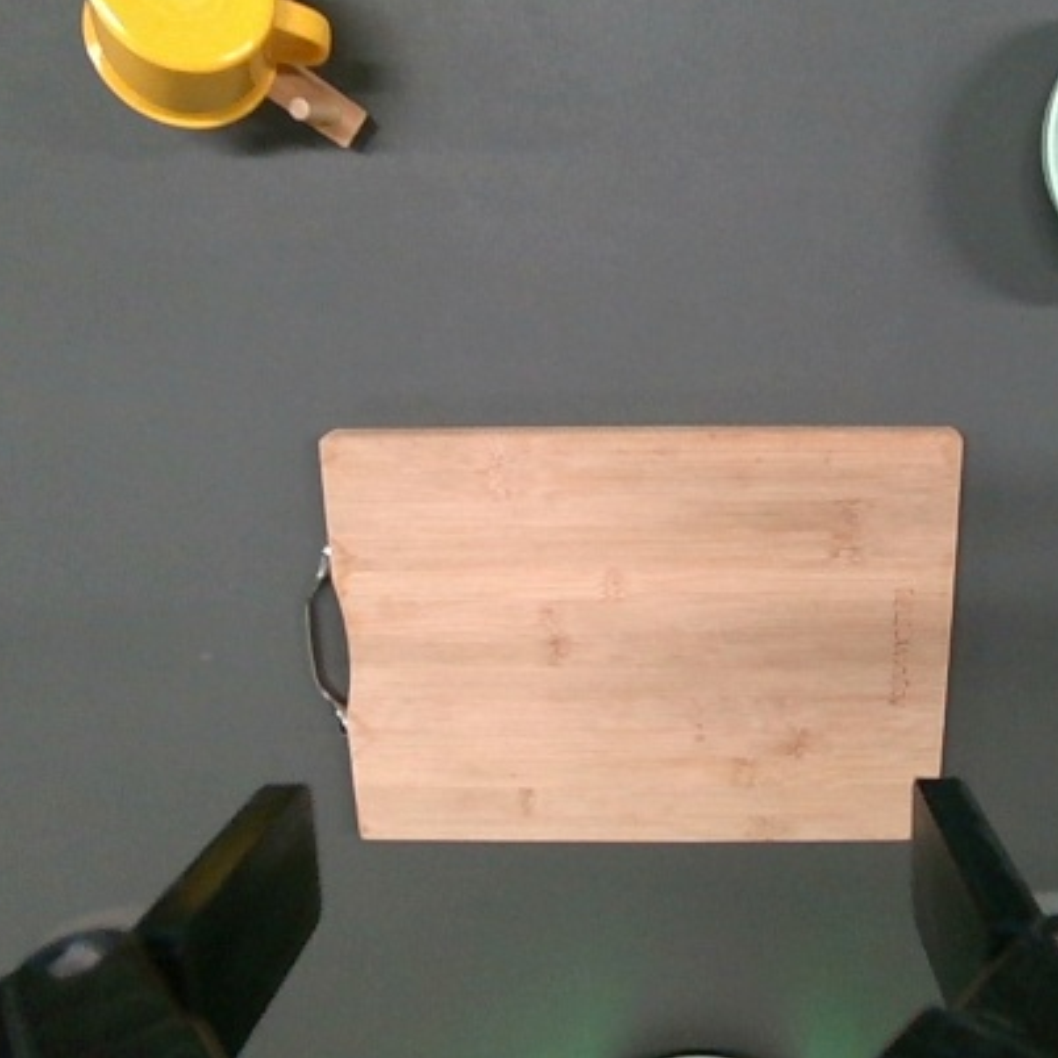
Which vertical rule-of-thirds line is the yellow cup located at (190,27) nearer to: left or right?
1: right 2: left
2
Would a computed width ratio of the wooden cutting board located at (625,632) over the yellow cup located at (190,27) above one be a mistake?
1: no 2: yes
1
For a close-range photo scan at the same distance, which of the yellow cup located at (190,27) or the wooden cutting board located at (625,632) would take fewer shots to cover completely?
1: the yellow cup 2: the wooden cutting board
1
When the yellow cup located at (190,27) is dragged toward the photo's centre, which side of it trails, left or right?
1: left 2: right
1
